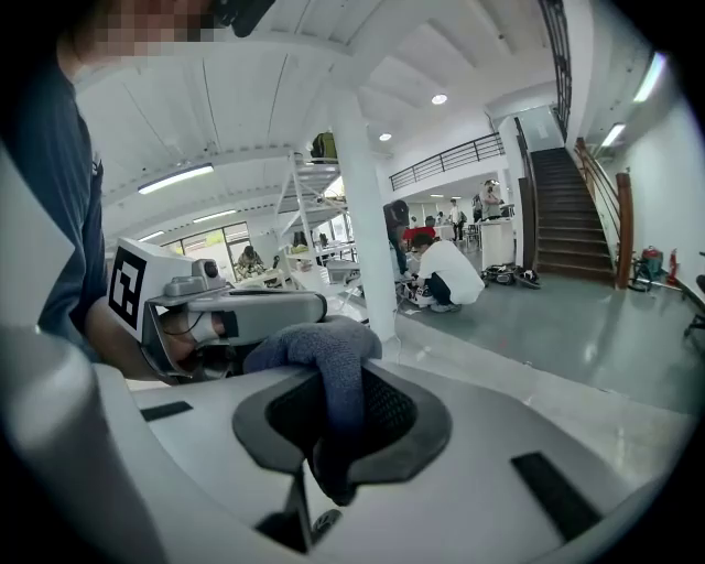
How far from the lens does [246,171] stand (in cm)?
273.9

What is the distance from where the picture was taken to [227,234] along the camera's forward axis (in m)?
4.622

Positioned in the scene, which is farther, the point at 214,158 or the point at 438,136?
the point at 438,136

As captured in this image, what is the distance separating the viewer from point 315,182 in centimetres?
184.4

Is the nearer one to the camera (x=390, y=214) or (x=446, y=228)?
(x=390, y=214)

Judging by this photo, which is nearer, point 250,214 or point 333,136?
point 333,136

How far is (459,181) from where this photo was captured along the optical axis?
196.88 inches

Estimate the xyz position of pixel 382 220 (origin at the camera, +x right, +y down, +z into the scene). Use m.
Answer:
(0.291, -0.525, 1.463)

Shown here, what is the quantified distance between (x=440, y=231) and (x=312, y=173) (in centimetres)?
451.6

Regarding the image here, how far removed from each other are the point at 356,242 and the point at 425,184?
671.0 cm

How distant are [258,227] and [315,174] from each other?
14.018 feet

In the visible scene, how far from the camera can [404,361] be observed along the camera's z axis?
1.351m

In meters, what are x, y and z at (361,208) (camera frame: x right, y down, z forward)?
(0.095, -0.609, 1.395)

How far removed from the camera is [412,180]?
6.710m

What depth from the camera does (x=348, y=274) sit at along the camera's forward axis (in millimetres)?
1924

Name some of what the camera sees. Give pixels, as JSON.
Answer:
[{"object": "cloth", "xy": [326, 359]}]

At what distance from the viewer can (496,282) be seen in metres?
1.724

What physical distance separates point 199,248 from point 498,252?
739.0 centimetres
